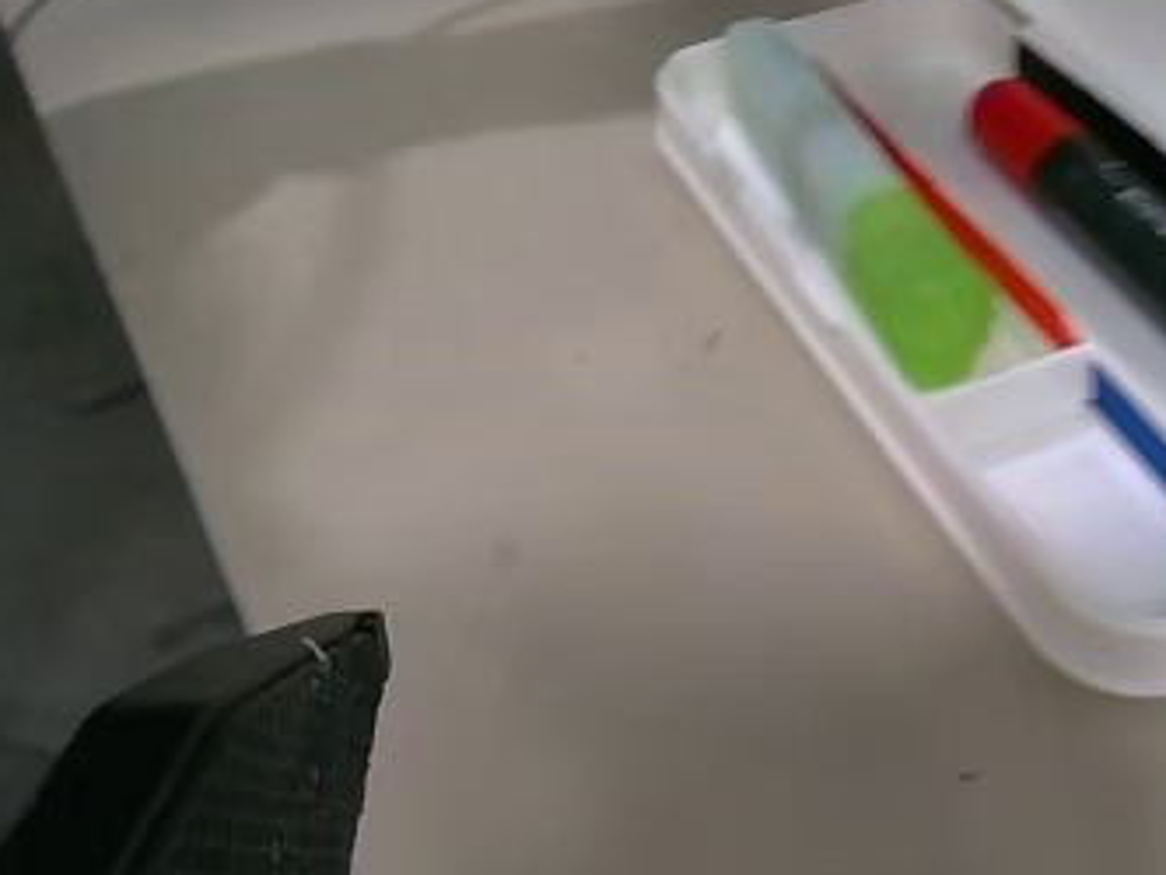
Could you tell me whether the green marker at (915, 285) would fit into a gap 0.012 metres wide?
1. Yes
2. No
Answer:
2.
